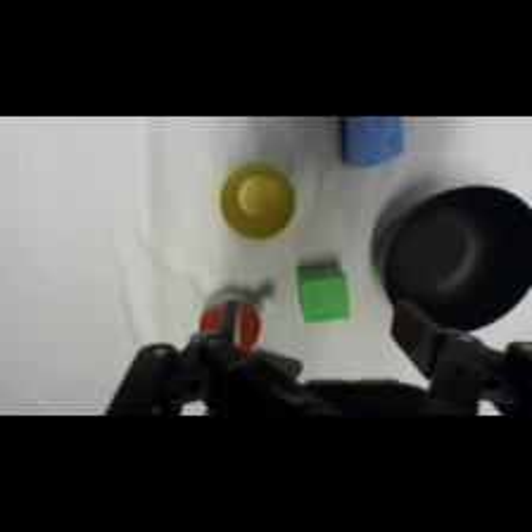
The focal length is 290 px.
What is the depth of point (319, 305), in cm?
35.9
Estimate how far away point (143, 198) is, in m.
0.370
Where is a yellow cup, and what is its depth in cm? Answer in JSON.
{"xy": [257, 198], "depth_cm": 36.7}
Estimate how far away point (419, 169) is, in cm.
35.5
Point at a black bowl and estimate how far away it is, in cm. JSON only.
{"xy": [461, 257], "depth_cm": 37.8}
